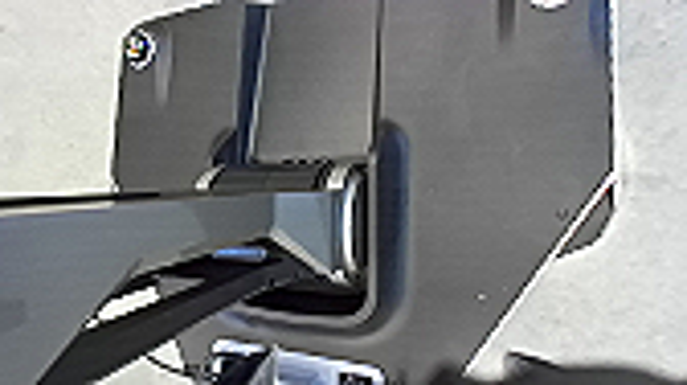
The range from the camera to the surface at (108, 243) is 14.5 cm.
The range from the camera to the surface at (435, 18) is 40.2 cm.
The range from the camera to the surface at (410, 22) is 41.0 cm.
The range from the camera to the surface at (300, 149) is 48.5 cm.
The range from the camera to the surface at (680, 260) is 56.3 cm.
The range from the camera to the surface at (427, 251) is 37.7 cm.
